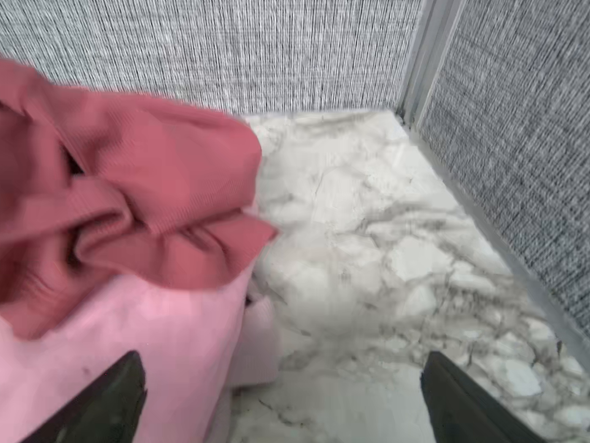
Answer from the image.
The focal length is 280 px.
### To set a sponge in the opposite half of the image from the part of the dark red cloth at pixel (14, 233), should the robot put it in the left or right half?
right

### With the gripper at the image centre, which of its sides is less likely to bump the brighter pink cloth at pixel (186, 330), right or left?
right

